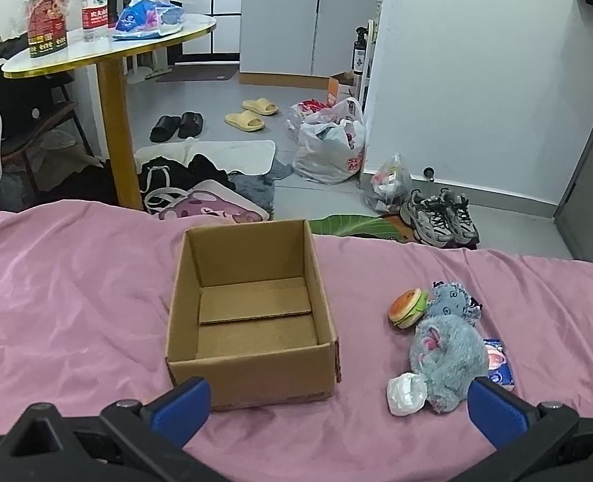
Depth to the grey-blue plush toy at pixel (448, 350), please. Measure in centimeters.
37 cm
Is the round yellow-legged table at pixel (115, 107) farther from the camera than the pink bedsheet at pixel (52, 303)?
yes
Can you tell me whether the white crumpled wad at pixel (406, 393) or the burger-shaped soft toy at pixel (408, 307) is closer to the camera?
the white crumpled wad
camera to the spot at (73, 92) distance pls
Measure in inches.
52 in
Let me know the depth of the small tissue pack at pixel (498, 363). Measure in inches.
16 in
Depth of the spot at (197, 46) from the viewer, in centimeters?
286 cm
